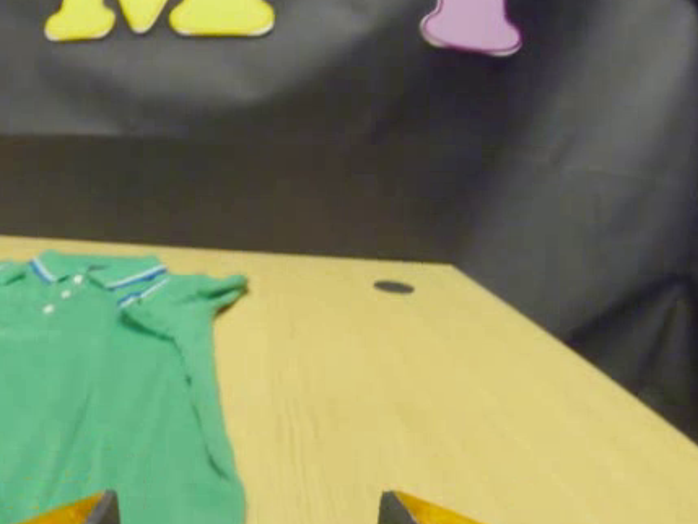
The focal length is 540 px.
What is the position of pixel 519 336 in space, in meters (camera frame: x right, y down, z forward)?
(0.187, 0.088, 0.537)

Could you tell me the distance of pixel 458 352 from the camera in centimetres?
48.4

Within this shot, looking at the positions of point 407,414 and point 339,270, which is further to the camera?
point 339,270

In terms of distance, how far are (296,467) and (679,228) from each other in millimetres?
764

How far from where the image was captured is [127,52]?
64.2 cm

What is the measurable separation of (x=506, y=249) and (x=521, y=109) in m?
0.24

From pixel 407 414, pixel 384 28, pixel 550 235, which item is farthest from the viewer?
pixel 550 235

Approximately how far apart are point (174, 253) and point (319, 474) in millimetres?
508

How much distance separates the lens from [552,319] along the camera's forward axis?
2.554 feet

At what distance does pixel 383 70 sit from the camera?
27.05 inches

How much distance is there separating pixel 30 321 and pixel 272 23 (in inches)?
21.62

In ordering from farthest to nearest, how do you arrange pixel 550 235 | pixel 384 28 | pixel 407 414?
pixel 550 235
pixel 384 28
pixel 407 414

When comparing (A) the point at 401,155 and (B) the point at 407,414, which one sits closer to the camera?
(B) the point at 407,414

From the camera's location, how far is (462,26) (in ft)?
2.20

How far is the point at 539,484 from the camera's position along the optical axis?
0.29 m

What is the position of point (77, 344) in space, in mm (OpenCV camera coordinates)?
(-222, 78, 384)

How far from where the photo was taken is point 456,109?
720mm

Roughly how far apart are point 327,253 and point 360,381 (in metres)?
0.40

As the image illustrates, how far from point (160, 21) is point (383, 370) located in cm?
61.4

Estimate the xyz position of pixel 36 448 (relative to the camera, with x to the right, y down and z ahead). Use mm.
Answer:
(-179, 126, 249)

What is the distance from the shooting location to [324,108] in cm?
69.4

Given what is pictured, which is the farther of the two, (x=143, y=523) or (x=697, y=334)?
(x=697, y=334)

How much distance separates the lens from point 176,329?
43.5 centimetres
